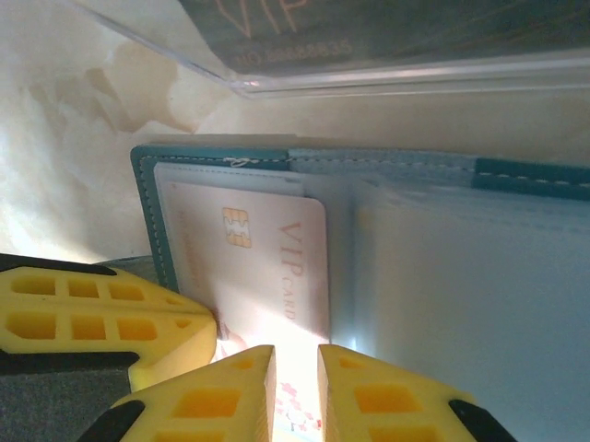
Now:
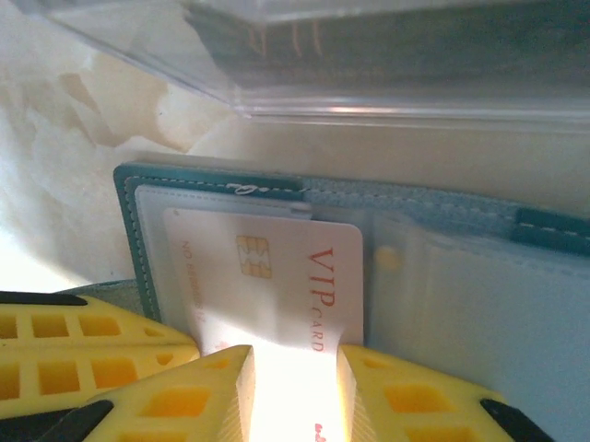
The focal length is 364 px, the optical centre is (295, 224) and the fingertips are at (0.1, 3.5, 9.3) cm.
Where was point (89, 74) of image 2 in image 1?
[111, 67]
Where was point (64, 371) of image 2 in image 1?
[93, 323]
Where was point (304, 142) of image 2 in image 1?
[294, 115]
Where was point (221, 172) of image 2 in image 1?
[219, 148]
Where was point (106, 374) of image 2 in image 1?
[129, 330]
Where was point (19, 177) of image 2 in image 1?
[53, 166]
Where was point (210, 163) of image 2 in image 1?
[212, 140]
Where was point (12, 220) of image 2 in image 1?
[47, 207]
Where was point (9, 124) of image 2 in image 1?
[44, 118]
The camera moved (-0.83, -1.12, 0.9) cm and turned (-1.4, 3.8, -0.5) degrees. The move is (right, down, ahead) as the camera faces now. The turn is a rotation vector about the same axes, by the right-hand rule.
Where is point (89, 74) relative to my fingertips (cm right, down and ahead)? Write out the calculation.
Same point in image 1: (111, 67)
Lens distortion: small
Without the rotation = (111, 67) rotated by (1.4, -3.8, 0.5) degrees = (79, 48)
Parallax in y = 48 − 74 = -26 px
Pixels from centre = 48 − 224 = -176 px
Depth = (focal length × move down − pixels from centre × move ahead) ÷ parallax = (364 × (-1.12) − (-176) × 0.9) ÷ (-26) = (-407.68 − (-158.4)) ÷ (-26) = -249.28 ÷ (-26) = 9.6 cm
Right of the camera = (x − centre x) × depth ÷ focal length = (89 − 295) × 9.6 ÷ 364 = -5.4 cm
Down from the camera = (y − centre y) × depth ÷ focal length = (74 − 224) × 9.6 ÷ 364 = -4.0 cm
Offset = (right, down, depth) − fingertips = (-5.4, -4.0, 9.6) − (0.1, 3.5, 9.3) = (-5.5, -7.5, 0.3) cm
Would closing now pinch that exact spot? no
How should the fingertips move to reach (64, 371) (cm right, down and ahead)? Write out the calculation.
Same point in image 1: (93, 323)
Lens distortion: small
Without the rotation = (93, 323) rotated by (1.4, -3.8, 0.5) degrees = (61, 315)
Parallax in y = 315 − 371 = -56 px
Pixels from centre = 315 − 224 = 91 px
Depth = (focal length × move down − pixels from centre × move ahead) ÷ parallax = (364 × (-1.12) − 91 × 0.9) ÷ (-56) = (-407.68 − 81.9) ÷ (-56) = -489.58 ÷ (-56) = 8.7 cm
Right of the camera = (x − centre x) × depth ÷ focal length = (64 − 295) × 8.7 ÷ 364 = -5.5 cm
Down from the camera = (y − centre y) × depth ÷ focal length = (371 − 224) × 8.7 ÷ 364 = 3.5 cm
Offset = (right, down, depth) − fingertips = (-5.5, 3.5, 8.7) − (0.1, 3.5, 9.3) = (-5.6, 0.0, -0.6) cm
Would closing now pinch that exact spot? no
